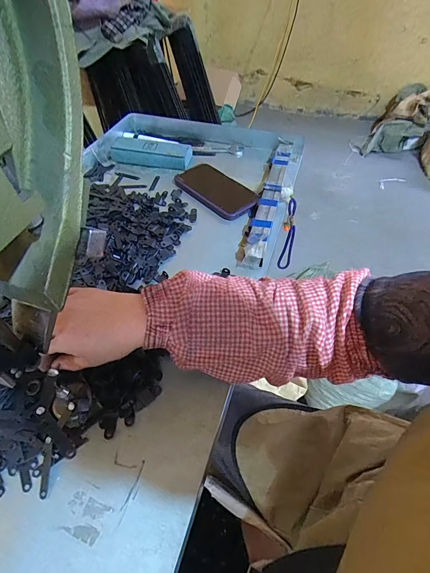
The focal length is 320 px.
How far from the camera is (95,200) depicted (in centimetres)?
56.2

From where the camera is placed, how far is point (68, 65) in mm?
182

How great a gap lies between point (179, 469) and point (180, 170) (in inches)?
20.37

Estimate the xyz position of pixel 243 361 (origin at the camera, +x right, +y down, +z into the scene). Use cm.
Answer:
(3.0, 7.7, 32.7)

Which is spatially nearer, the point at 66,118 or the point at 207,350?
the point at 66,118

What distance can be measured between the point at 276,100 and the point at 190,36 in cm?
126.7

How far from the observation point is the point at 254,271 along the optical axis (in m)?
0.465

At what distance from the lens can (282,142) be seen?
660 mm

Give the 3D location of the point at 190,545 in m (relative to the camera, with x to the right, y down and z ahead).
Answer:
(-0.054, 0.572, 0.706)

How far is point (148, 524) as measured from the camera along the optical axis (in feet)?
0.919

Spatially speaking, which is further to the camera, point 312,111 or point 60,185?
point 312,111

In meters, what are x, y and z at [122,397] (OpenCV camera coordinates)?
(-0.101, 0.120, 0.347)

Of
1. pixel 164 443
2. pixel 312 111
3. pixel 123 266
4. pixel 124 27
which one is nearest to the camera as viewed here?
pixel 164 443

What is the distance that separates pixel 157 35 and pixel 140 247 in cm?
124.0

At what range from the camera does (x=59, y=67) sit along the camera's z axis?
181 millimetres

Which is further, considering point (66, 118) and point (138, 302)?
point (138, 302)

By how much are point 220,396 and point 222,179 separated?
406mm

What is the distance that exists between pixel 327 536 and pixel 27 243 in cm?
42.2

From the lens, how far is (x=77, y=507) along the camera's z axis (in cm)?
29.0

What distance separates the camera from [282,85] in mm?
2203

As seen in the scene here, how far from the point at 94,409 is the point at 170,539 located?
0.140m

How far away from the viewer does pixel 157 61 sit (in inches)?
51.68

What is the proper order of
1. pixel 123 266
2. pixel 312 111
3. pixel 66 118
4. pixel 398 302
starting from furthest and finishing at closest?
pixel 312 111, pixel 123 266, pixel 398 302, pixel 66 118
